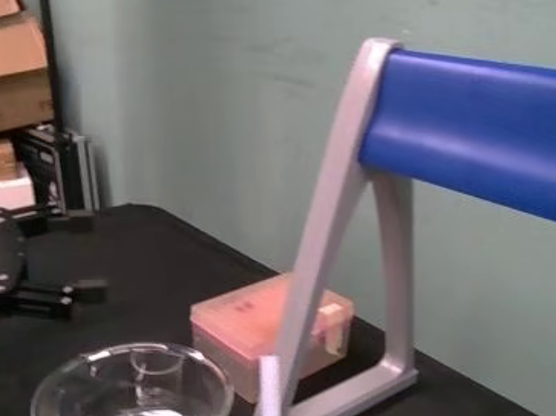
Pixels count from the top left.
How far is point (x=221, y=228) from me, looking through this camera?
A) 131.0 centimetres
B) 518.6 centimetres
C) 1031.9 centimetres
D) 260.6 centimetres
A
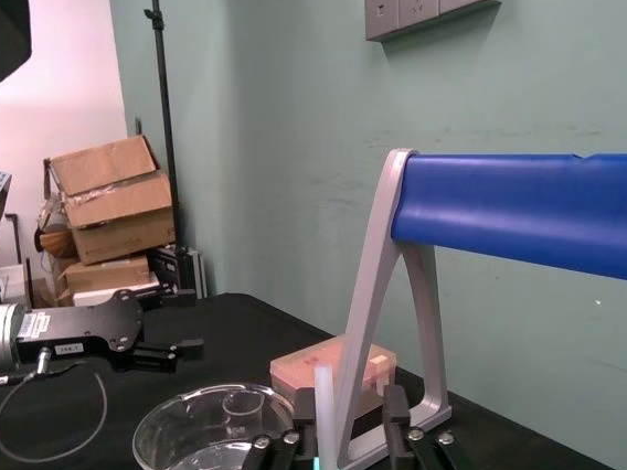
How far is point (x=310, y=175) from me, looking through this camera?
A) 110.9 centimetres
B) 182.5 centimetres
A
